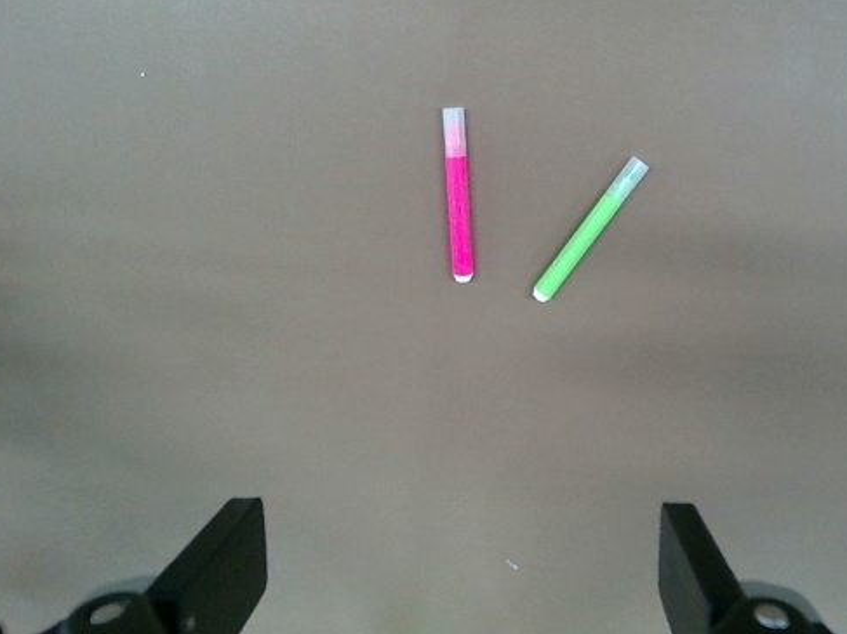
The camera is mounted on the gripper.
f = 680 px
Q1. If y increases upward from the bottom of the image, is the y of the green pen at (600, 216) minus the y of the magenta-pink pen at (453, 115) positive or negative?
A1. Negative

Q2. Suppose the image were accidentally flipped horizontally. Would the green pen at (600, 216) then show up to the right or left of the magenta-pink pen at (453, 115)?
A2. Left

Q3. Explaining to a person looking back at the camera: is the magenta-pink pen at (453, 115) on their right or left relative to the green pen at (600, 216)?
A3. Right

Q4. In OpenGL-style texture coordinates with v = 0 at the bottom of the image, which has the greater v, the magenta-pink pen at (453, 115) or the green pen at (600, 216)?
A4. The magenta-pink pen

